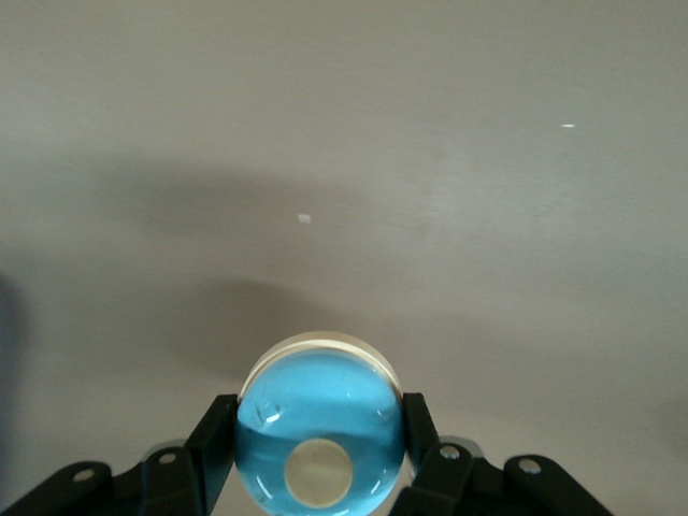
(1) Out of the bell near column 319, row 414 and the surface at column 214, row 304, which is closer in? Tell me briefly.
Solution: That's the bell near column 319, row 414.
(2) Out of the surface at column 169, row 213 and the surface at column 318, row 367, which is closer in? Tell me briefly.
Solution: That's the surface at column 318, row 367.
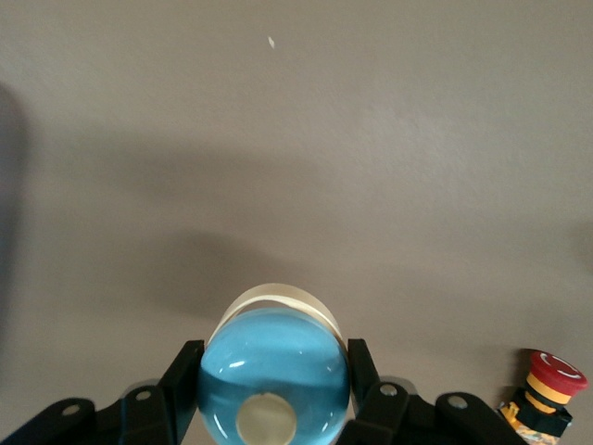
(3) Out of the red emergency-stop button near column 554, row 376 and the glossy blue bell near column 273, row 376, which is closer in? Tell me briefly.
Solution: That's the glossy blue bell.
(4) Out of the surface at column 34, row 402 and the surface at column 68, row 157, which is closer in? Tell me briefly.
Solution: That's the surface at column 68, row 157.
